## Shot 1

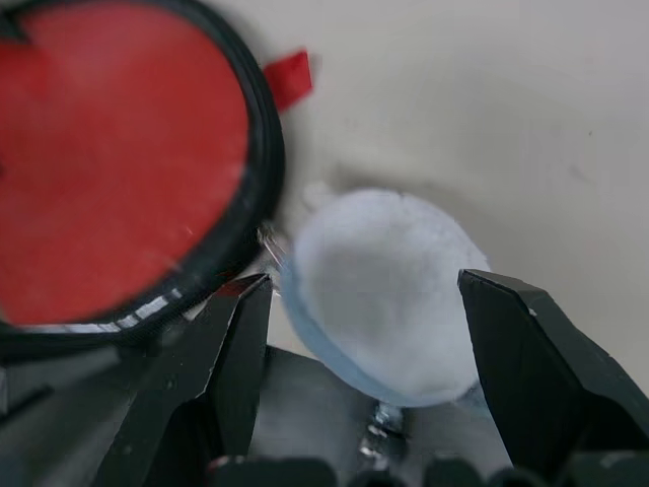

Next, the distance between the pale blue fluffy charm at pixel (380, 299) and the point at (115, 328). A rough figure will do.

122 mm

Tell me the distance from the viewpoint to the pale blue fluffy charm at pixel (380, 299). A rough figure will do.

141 mm

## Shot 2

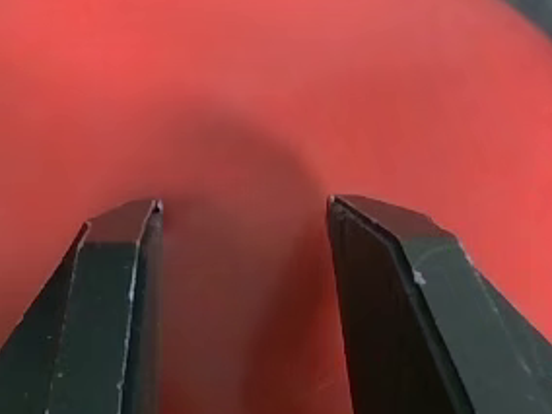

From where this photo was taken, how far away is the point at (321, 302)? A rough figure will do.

105 mm

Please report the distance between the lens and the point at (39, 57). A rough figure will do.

100 mm

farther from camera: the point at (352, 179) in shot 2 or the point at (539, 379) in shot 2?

the point at (352, 179) in shot 2

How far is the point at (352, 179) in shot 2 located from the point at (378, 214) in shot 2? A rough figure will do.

22 mm

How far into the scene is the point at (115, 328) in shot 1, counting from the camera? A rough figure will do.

180 mm

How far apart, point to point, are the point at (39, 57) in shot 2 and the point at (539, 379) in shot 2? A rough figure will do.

71 mm

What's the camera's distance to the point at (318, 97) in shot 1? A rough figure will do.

205 mm

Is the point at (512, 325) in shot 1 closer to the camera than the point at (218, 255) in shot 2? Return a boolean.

true

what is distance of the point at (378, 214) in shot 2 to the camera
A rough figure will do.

90 mm

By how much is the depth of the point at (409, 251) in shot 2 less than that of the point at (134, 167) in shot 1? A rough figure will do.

114 mm

